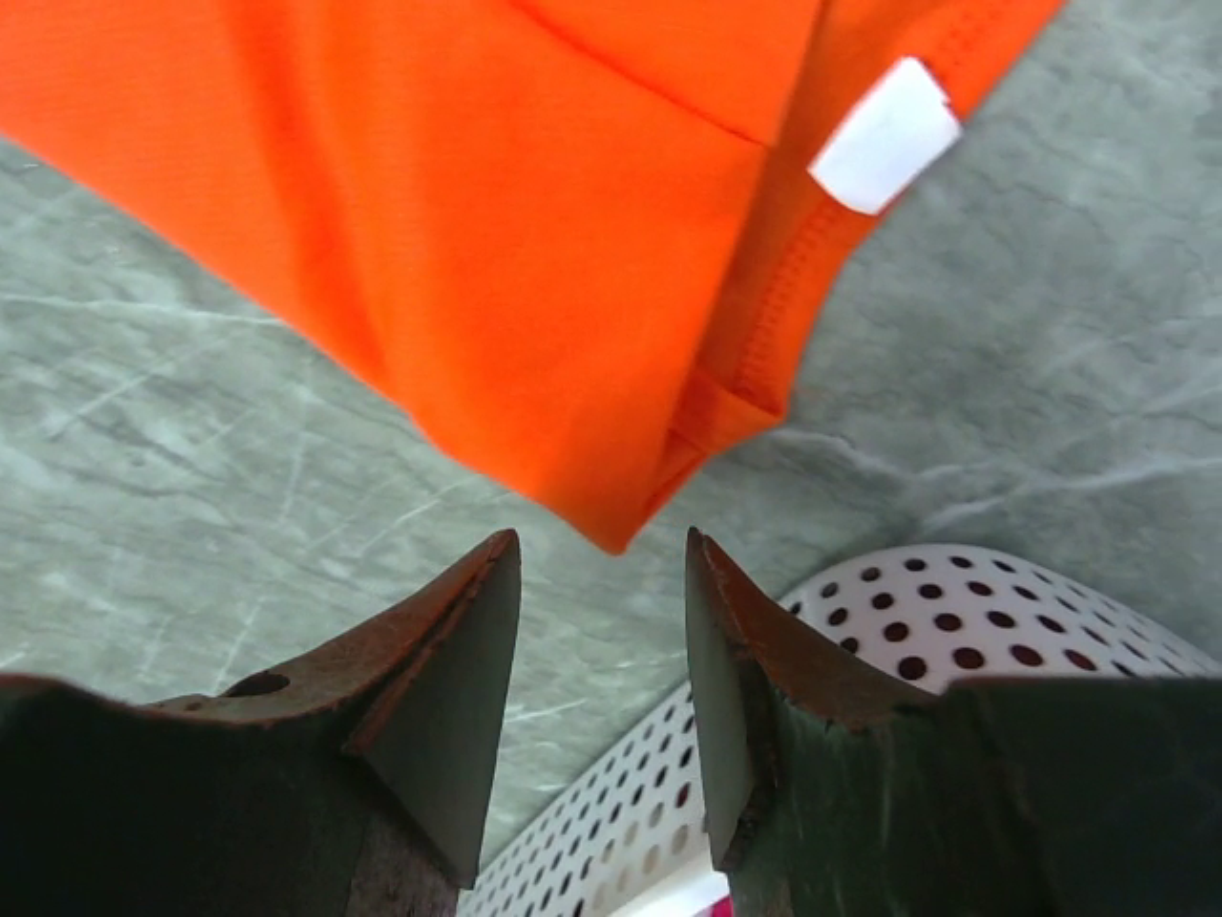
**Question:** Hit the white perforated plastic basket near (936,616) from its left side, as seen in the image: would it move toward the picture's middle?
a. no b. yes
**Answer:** a.

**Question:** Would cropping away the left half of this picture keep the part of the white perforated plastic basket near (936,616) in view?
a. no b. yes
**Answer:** b.

